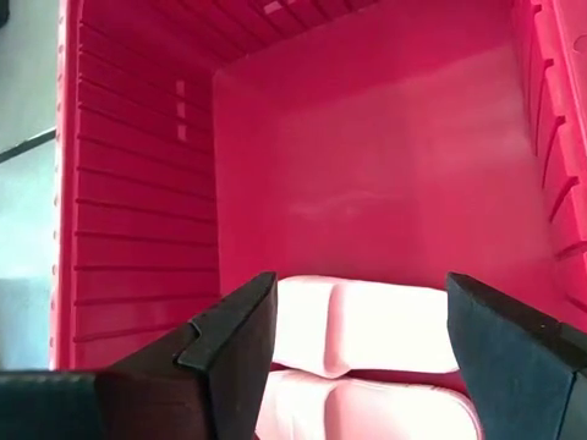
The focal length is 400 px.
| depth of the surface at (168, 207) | 47.9 centimeters |
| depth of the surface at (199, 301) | 48.5 centimeters |
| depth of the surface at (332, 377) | 38.8 centimeters |
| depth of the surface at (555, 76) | 19.2 centimeters |
